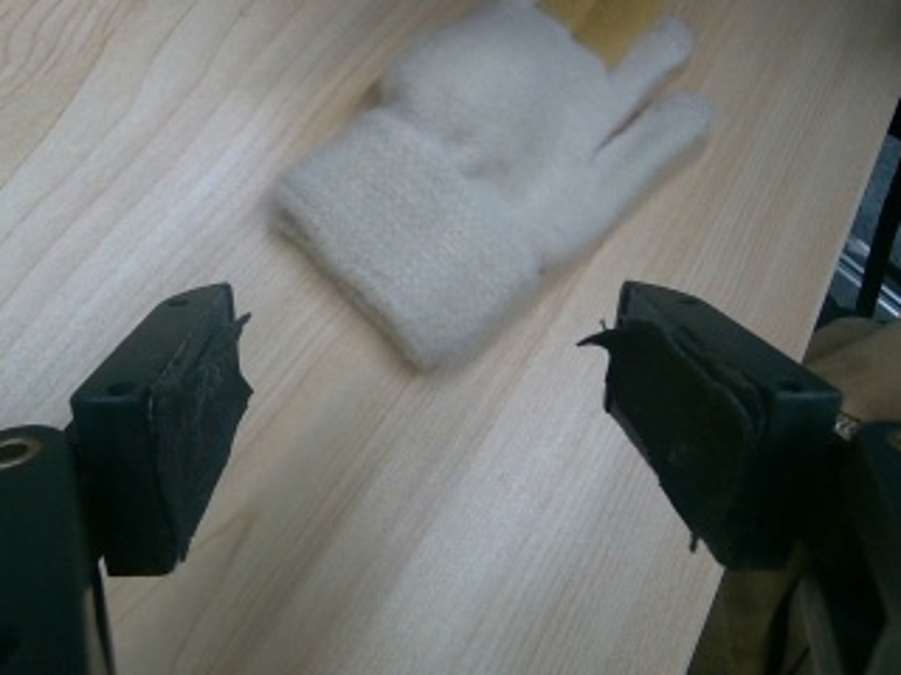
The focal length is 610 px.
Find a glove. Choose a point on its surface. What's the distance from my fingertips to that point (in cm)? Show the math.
Where the fingertips would meet: pixel (413, 311), depth ≈ 10.8 cm
Glove: pixel (480, 178), depth ≈ 19.1 cm
Ahead = object depth - fingertip depth = 19.1 - 10.8 = 8.3 cm
Right of the fingertips ≈ 2.5 cm
Down from the fingertips ≈ -4.5 cm
Total distance = √(ahead² + right² + down²) = √(8.3² + 2.5² + (-4.5)²) = 9.8 cm
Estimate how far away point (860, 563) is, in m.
0.063
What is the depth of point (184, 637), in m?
0.148
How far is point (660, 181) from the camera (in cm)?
23.1
